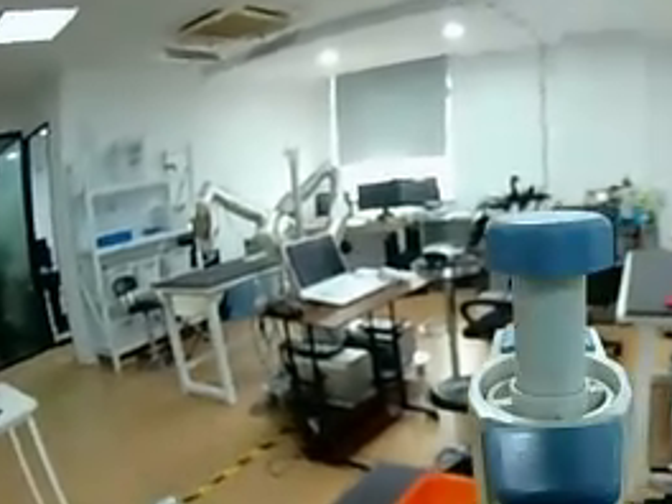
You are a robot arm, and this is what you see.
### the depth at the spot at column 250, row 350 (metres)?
4.287 metres

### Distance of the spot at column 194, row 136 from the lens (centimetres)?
534.5 centimetres

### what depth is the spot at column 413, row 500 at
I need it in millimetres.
680 millimetres

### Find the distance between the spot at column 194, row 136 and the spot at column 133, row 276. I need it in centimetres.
156.7 centimetres

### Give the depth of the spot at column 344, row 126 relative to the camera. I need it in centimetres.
647.6 centimetres

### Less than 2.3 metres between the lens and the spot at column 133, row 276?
no

